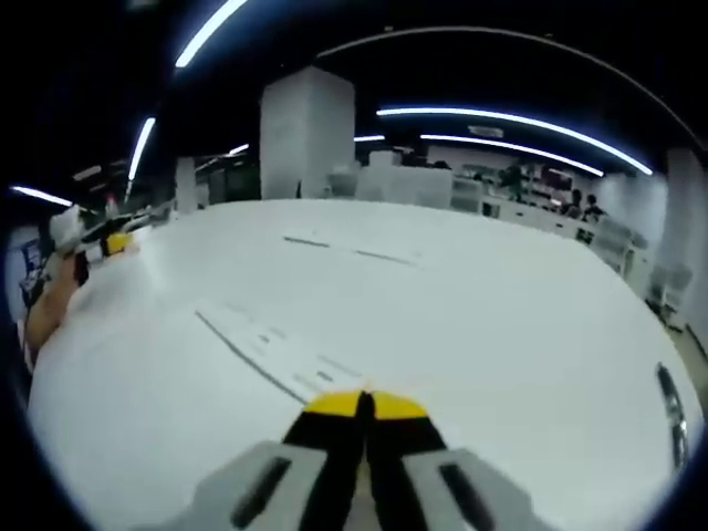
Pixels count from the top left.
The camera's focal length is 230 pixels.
**Which of these two is further from the camera: the spot at 531,243, the long white socket holder seen at 274,350? Answer in JSON.**
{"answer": "spot at 531,243"}

**In this picture, how far from the camera is the table seen at 499,322 (cm)? Answer in JSON.**
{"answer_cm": 18.4}

**distance camera the spot at 448,364
[cm] Answer in JSON.**
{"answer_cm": 14.3}

**Depth estimate for the spot at 426,134, please. [cm] Answer in JSON.**
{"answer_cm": 370.4}

**What is the depth value of the spot at 459,414 (cm)? Answer in JSON.**
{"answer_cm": 10.6}

**Give the depth of the spot at 217,178 relative to the camera. [cm] Answer in JSON.**
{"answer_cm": 402.5}

**Can you tell how far the spot at 483,174 is from the camera (cm)? Answer in JSON.**
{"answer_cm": 359.1}

